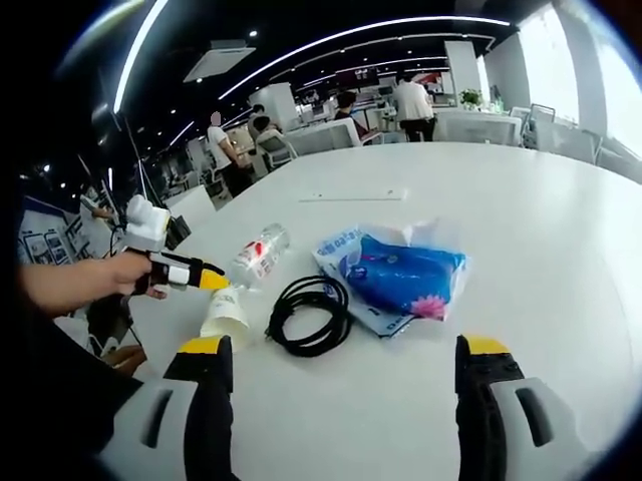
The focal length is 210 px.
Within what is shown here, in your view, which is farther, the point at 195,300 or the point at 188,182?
the point at 188,182

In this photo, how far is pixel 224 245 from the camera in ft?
1.77

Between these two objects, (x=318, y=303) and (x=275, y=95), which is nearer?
(x=318, y=303)

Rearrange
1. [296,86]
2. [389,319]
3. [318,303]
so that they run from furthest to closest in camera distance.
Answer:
1. [296,86]
2. [318,303]
3. [389,319]

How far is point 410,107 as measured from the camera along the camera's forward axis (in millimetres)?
2192

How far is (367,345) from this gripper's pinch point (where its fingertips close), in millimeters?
123

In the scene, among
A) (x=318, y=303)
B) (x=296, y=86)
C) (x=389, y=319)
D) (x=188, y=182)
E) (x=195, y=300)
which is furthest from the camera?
(x=296, y=86)

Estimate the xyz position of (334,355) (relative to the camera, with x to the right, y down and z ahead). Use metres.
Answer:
(-0.003, 0.135, 0.227)

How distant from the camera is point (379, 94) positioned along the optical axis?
3.62m

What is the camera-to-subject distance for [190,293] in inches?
15.58

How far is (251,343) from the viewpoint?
10.39 inches

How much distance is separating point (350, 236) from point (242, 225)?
387 mm

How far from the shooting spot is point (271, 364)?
0.23m

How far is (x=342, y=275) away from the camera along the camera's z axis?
0.31 metres

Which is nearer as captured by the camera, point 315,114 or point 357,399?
point 357,399

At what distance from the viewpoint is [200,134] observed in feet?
13.35

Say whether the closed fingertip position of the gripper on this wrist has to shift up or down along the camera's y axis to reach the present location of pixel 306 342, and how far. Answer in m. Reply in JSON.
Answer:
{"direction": "down", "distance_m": 0.055}

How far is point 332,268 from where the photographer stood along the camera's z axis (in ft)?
1.09

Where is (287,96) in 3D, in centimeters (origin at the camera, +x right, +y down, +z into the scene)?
(-114.2, -335.8, 391.4)

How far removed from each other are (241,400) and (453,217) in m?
0.47

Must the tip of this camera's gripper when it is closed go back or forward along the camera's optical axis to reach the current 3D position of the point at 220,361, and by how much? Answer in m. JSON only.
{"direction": "back", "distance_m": 0.057}

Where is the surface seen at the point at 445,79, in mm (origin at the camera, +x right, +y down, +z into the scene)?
(2383, -3579, 3126)

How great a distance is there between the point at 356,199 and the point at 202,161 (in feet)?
15.75

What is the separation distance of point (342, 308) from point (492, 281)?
0.706 ft

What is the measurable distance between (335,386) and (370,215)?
0.35 m

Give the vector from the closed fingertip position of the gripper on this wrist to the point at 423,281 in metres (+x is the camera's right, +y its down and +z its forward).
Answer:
(0.083, -0.014, 0.085)

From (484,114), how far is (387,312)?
3.383 feet
